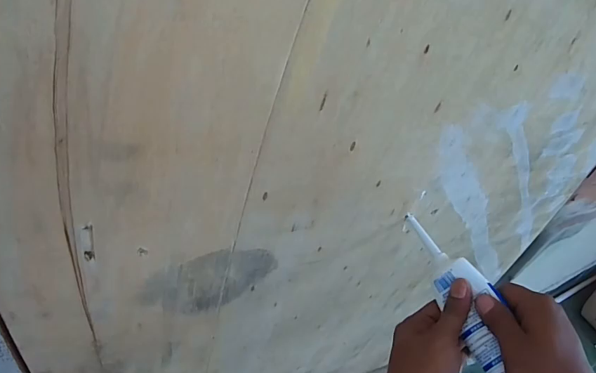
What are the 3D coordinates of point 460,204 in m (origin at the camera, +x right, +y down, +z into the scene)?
(0.181, 0.021, 0.460)

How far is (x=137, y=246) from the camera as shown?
287 mm

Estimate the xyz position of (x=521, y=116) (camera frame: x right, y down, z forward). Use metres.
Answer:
(0.218, -0.070, 0.382)

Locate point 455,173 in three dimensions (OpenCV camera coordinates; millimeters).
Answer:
(152, -13, 400)

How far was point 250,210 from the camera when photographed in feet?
1.03

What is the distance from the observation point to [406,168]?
0.36 meters

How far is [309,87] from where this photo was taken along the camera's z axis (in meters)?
0.25

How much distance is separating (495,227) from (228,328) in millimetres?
388

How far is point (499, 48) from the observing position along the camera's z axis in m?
0.29

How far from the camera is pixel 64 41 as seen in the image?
16.9 cm

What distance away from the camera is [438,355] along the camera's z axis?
31.7 centimetres

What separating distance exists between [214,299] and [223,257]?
62mm

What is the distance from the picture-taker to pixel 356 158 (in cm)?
32.0

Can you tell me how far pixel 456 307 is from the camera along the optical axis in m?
0.35
